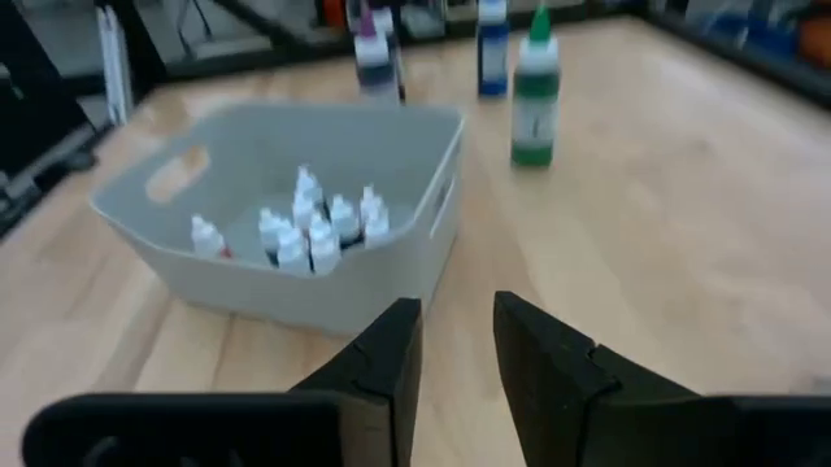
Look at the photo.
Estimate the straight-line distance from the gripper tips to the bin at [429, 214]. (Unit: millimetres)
About 105 millimetres straight-line.

